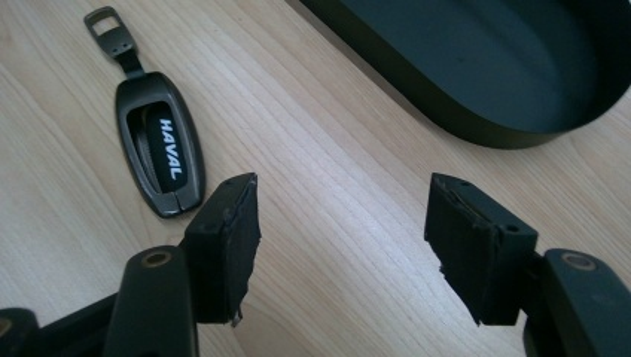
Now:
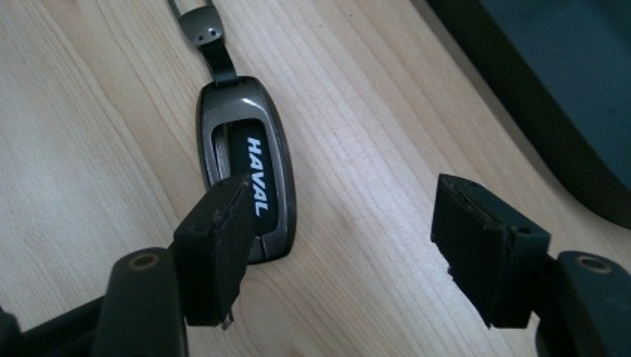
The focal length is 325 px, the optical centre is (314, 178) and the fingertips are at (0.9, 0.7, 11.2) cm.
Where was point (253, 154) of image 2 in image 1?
[165, 131]
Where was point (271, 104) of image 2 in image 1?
[175, 90]
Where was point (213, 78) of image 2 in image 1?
[126, 77]
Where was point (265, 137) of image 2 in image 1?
[172, 115]
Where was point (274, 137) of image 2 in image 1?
[178, 114]
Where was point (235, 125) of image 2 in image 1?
[149, 112]
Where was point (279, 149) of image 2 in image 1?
[183, 123]
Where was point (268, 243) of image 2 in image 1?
[181, 197]
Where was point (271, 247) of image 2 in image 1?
[185, 201]
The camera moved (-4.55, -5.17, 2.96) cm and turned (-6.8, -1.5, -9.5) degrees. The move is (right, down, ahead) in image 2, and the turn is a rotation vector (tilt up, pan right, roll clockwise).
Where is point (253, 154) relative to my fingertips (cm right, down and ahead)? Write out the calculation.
In image 1: (165, 131)
Lens distortion: small
With the camera's turn undone = (165, 131) rotated by (6.8, 1.5, 9.5) degrees = (184, 68)
Disparity in y = 68 - 154 = -86 px
Pixels from centre = 68 - 178 = -110 px
Depth = (focal length * move down - pixels from centre * move ahead) / disparity = (325 * (-5.17) - (-110) * 2.96) / (-86) = (-1680.25 - (-325.6)) / (-86) = -1354.65 / (-86) = 15.8 cm
Right of the camera = (x - centre x) * depth / focal length = (253 - 314) * 15.8 / 325 = -3.0 cm
Down from the camera = (y - centre y) * depth / focal length = (154 - 178) * 15.8 / 325 = -1.2 cm
From the fingertips = (right, down, depth) - fingertips = (-3.0, -1.2, 15.8) - (0.9, 0.7, 11.2) = (-3.9, -1.9, 4.6) cm
Between the fingers? no
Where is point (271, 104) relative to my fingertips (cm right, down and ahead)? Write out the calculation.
In image 1: (175, 90)
Lens distortion: small
With the camera's turn undone = (175, 90) rotated by (6.8, 1.5, 9.5) degrees = (199, 26)
Disparity in y = 26 - 104 = -78 px
Pixels from centre = 26 - 178 = -152 px
Depth = (focal length * move down - pixels from centre * move ahead) / disparity = (325 * (-5.17) - (-152) * 2.96) / (-78) = (-1680.25 - (-449.92)) / (-78) = -1230.33 / (-78) = 15.8 cm
Right of the camera = (x - centre x) * depth / focal length = (271 - 314) * 15.8 / 325 = -2.1 cm
Down from the camera = (y - centre y) * depth / focal length = (104 - 178) * 15.8 / 325 = -3.6 cm
From the fingertips = (right, down, depth) - fingertips = (-2.1, -3.6, 15.8) - (0.9, 0.7, 11.2) = (-3.0, -4.3, 4.6) cm
Between the fingers? no
